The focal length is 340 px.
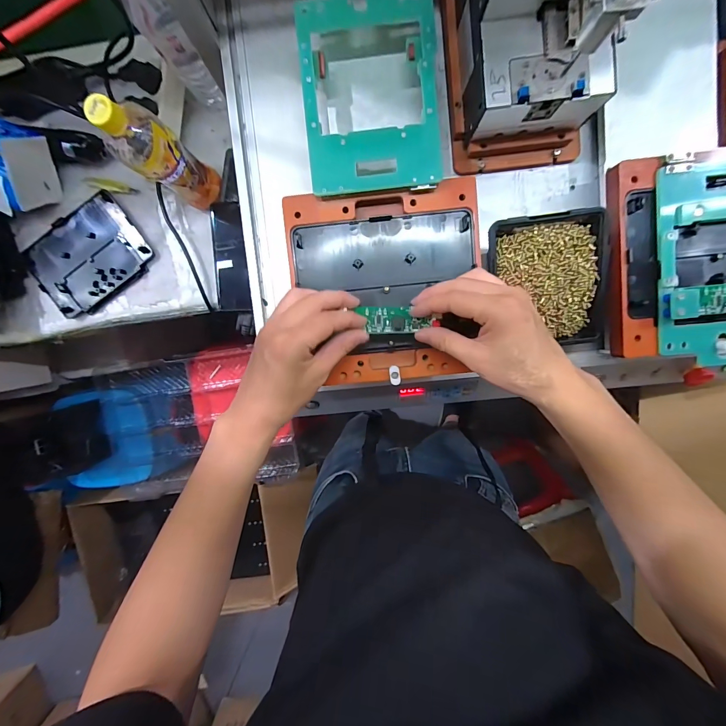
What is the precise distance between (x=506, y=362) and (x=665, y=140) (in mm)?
338

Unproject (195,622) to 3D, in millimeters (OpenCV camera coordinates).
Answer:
(-143, 221, 288)

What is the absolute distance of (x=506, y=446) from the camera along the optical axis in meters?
1.215

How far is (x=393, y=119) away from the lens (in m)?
0.376

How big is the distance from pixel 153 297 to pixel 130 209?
5.66 inches

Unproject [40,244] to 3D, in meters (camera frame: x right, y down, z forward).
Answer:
(-0.523, -0.192, 0.550)

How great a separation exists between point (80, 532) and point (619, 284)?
1.447 meters

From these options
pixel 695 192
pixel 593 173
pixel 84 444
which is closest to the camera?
pixel 695 192

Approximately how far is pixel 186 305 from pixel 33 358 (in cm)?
45.3

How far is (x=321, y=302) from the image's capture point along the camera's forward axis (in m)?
0.309

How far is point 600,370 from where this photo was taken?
1.441ft

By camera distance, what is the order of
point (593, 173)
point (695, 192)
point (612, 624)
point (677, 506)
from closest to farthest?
point (677, 506)
point (612, 624)
point (695, 192)
point (593, 173)

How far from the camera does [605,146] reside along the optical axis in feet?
1.238

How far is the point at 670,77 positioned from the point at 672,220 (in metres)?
0.169

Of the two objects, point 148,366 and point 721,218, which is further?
point 148,366

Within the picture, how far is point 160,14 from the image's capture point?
1.350 feet

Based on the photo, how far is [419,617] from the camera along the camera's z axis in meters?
0.242

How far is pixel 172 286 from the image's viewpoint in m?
0.573

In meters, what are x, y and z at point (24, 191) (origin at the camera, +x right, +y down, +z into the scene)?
(-0.496, -0.252, 0.498)

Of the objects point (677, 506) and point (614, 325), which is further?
point (614, 325)

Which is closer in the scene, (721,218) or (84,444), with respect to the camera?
(721,218)

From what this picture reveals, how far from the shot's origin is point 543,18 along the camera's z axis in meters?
0.312

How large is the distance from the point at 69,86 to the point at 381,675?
80.8cm
